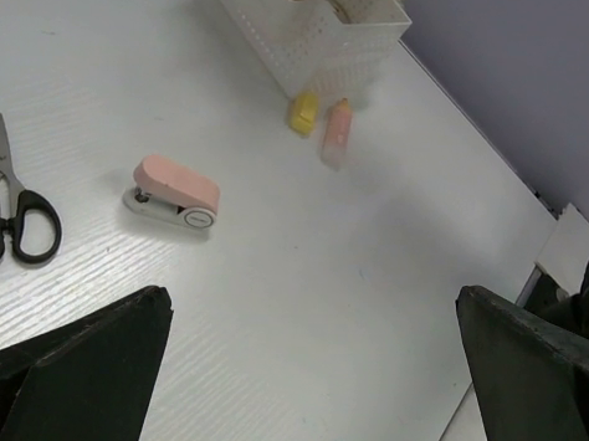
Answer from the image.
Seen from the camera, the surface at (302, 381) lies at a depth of 34.5 centimetres.
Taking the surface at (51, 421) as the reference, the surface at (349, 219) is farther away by 36.8 centimetres.
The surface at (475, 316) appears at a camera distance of 13.1 centimetres.
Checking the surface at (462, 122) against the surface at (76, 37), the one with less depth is the surface at (76, 37).
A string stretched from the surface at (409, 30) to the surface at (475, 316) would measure 71.8 centimetres.
